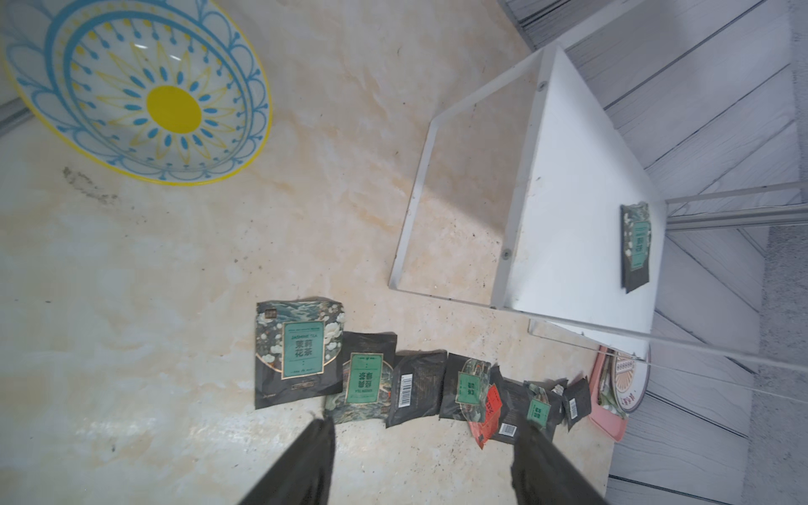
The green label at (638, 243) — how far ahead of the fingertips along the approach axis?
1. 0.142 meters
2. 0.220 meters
2.
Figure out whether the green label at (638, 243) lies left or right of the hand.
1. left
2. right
2.
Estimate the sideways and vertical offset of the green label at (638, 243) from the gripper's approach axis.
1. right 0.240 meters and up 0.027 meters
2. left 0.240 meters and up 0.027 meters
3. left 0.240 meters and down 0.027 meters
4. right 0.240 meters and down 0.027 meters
4.
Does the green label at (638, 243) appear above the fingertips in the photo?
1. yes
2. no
1.
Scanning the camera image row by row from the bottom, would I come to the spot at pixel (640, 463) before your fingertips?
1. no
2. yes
2.
